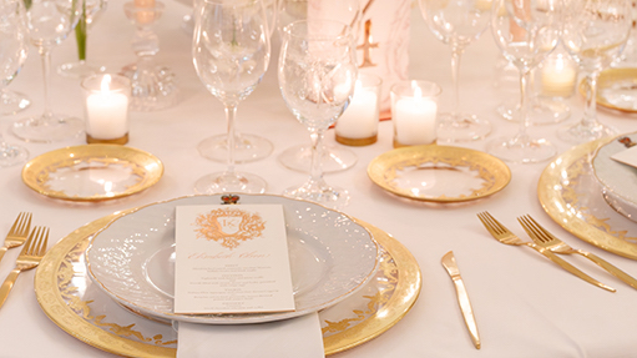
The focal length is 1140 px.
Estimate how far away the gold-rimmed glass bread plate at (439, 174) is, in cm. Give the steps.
Edge pixels: (367, 174), (510, 174)
Real size across the line of sight ≈ 17.6 cm
Size in the image = 510 − 367 = 143 px
Distance = focal length × real size ÷ size in the image = 1140 × 17.6 ÷ 143 = 140.3 cm
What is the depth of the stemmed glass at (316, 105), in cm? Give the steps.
Edge pixels: (316, 20), (316, 201)
Real size across the line of sight ≈ 20.3 cm
Size in the image = 201 − 20 = 181 px
Distance = focal length × real size ÷ size in the image = 1140 × 20.3 ÷ 181 = 127.9 cm
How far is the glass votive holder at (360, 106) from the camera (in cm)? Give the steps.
Edge pixels: (359, 70), (352, 145)
Real size across the line of sight ≈ 9.9 cm
Size in the image = √((359 − 352)² + (145 − 70)²) = 75 px
Distance = focal length × real size ÷ size in the image = 1140 × 9.9 ÷ 75 = 150.5 cm
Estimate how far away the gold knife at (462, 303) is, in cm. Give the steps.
Edge pixels: (445, 253), (479, 348)
Real size across the line of sight ≈ 10.1 cm
Size in the image = √((479 − 445)² + (348 − 253)²) = 101 px
Distance = focal length × real size ÷ size in the image = 1140 × 10.1 ÷ 101 = 114.0 cm
